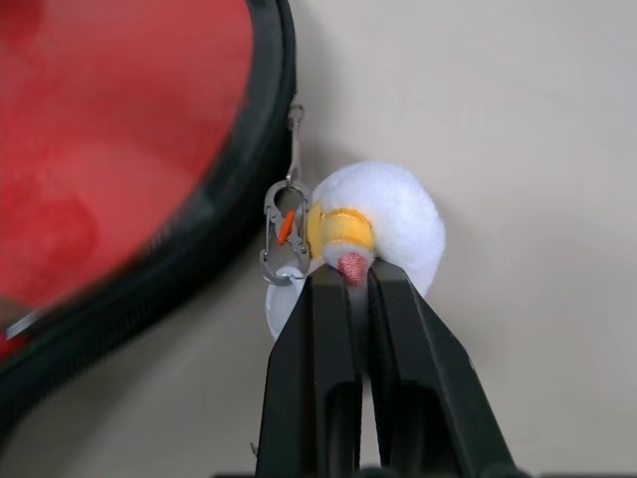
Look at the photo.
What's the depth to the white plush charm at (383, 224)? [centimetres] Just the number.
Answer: 9.3
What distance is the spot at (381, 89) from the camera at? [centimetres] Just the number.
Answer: 16.3
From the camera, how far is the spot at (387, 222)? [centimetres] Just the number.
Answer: 9.3
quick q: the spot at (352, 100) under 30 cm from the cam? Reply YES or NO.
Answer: YES
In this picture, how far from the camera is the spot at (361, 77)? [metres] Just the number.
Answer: 0.163
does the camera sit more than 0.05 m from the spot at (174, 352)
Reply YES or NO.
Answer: YES
